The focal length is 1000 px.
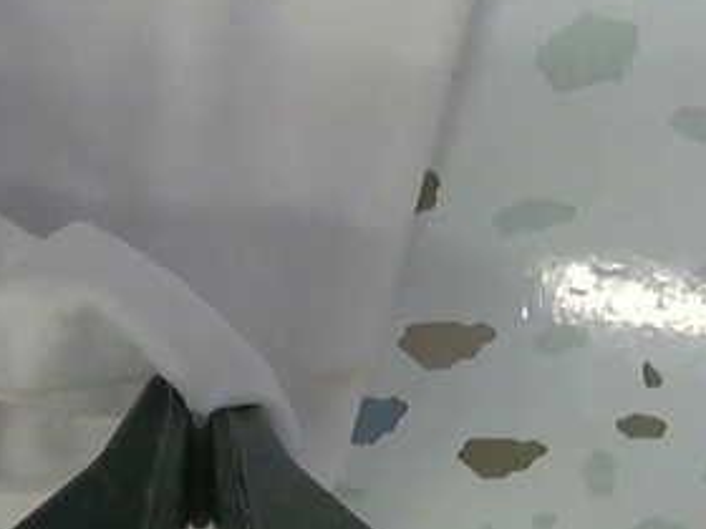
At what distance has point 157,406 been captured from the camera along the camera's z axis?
124mm

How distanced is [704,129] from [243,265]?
101 millimetres

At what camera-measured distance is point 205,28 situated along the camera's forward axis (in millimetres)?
213

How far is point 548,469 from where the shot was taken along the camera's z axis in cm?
23.7

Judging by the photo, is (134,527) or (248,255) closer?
(134,527)

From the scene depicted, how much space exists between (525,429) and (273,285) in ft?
0.218

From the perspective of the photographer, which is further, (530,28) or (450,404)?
(450,404)

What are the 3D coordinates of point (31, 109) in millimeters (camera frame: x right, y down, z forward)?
(-74, -36, 220)

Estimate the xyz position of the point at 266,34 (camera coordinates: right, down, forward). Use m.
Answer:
(-0.019, -0.049, 0.213)

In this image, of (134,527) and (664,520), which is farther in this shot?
(664,520)

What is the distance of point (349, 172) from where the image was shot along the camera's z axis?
8.66 inches

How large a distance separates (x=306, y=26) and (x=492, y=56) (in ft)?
0.129

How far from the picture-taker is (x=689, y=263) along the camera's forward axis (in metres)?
0.221

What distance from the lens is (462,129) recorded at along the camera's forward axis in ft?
0.710

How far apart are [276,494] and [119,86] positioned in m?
0.143

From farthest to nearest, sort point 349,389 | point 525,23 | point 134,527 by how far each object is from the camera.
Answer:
point 349,389 → point 525,23 → point 134,527

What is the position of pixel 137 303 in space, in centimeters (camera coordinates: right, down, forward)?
(-3.0, 0.5, 13.4)

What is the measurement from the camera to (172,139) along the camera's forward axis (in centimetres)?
22.0

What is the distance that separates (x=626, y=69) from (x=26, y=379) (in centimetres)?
13.7

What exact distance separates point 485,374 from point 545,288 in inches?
0.94

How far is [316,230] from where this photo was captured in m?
0.224

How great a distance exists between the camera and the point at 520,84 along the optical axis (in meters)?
0.213

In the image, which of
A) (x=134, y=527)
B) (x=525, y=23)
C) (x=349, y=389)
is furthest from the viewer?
(x=349, y=389)
